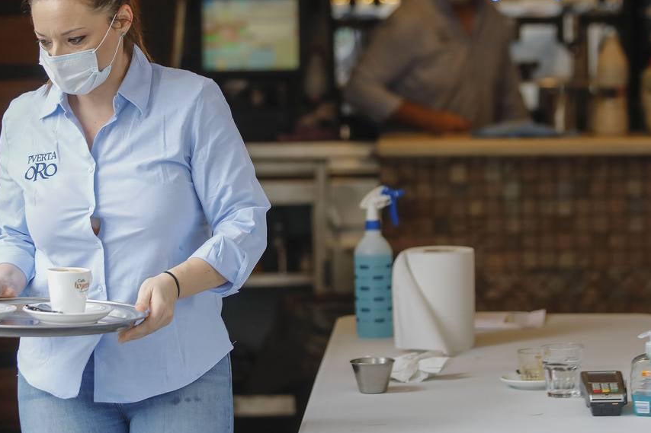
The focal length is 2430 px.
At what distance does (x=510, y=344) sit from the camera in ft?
20.3

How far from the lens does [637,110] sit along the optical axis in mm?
15093

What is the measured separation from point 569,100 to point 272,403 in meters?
4.50

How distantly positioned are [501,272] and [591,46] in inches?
226

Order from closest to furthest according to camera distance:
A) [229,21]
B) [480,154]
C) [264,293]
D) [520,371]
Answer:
[520,371] → [480,154] → [264,293] → [229,21]

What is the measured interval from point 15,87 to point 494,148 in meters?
1.99

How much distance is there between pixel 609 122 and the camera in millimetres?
10530

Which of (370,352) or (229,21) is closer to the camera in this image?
(370,352)

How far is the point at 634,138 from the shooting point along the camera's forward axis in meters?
9.76

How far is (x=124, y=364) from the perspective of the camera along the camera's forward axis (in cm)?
428

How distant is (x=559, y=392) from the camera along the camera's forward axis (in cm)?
500

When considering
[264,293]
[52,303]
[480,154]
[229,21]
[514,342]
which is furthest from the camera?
[229,21]

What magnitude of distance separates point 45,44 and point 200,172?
0.37 m

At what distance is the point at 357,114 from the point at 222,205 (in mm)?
9692

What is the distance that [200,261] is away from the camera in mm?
4174

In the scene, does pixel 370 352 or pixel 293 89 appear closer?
pixel 370 352

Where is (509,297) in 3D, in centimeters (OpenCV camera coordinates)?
(74, 33, 977)

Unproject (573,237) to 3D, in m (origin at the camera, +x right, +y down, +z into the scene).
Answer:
(0.99, 0.08, 9.72)

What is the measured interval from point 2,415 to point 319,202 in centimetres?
277

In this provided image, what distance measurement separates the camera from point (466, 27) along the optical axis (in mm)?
11673

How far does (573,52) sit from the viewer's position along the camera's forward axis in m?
15.3

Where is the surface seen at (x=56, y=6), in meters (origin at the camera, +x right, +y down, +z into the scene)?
(-0.47, -0.37, 4.27)
